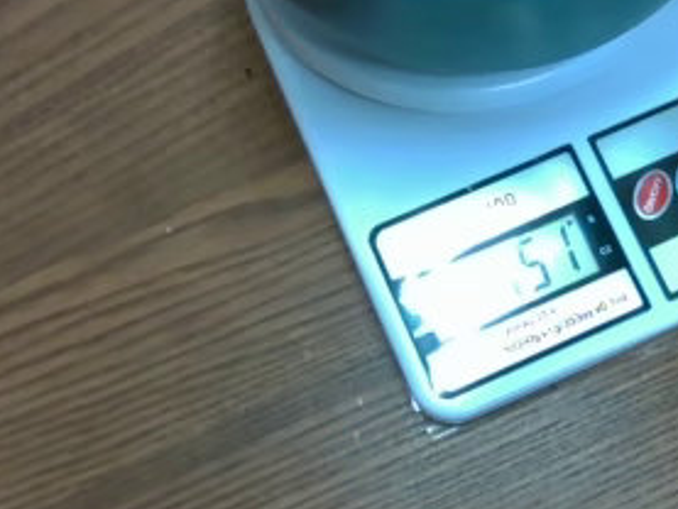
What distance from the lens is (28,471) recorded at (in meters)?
0.257

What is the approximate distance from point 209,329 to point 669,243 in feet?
0.476

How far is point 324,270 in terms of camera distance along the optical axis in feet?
0.856

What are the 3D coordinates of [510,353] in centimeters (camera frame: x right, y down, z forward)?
(4.9, 2.8, 22.3)

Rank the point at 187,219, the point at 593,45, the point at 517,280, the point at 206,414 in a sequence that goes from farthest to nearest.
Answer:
1. the point at 187,219
2. the point at 206,414
3. the point at 517,280
4. the point at 593,45

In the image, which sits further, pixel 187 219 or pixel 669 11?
pixel 187 219

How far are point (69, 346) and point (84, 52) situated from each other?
109 mm

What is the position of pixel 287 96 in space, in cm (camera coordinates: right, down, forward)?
(-1.5, -4.9, 26.2)

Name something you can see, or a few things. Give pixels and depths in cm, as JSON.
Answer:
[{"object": "scale", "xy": [358, 118], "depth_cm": 25.3}]

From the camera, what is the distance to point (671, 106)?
23.4 centimetres

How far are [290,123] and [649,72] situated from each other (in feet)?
0.395

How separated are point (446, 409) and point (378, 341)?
3.6 centimetres

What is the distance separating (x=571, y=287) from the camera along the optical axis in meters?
0.225

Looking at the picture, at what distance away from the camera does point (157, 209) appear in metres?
0.280

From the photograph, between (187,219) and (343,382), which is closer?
(343,382)

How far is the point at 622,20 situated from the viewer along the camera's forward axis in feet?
0.640

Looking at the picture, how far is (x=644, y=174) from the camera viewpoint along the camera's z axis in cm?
23.0

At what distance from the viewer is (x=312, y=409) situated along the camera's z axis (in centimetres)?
24.5
